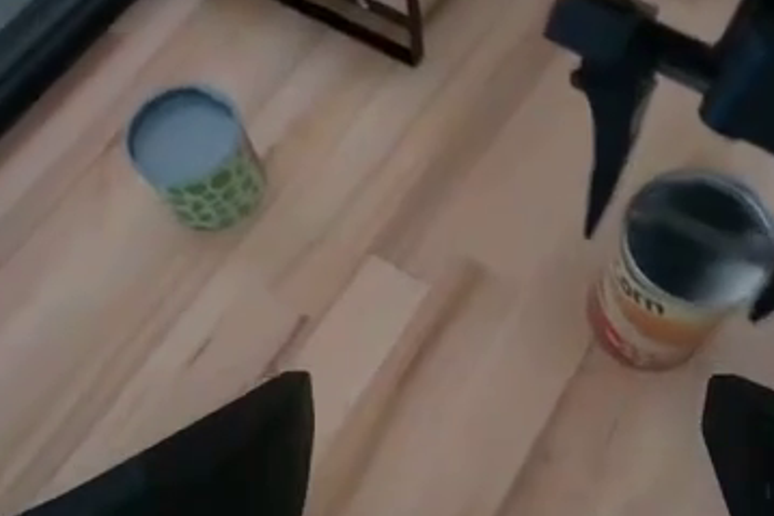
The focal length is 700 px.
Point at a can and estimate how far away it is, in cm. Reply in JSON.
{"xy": [695, 262], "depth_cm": 29.4}
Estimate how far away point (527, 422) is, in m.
0.377
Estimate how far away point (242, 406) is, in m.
0.090
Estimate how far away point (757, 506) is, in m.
0.091
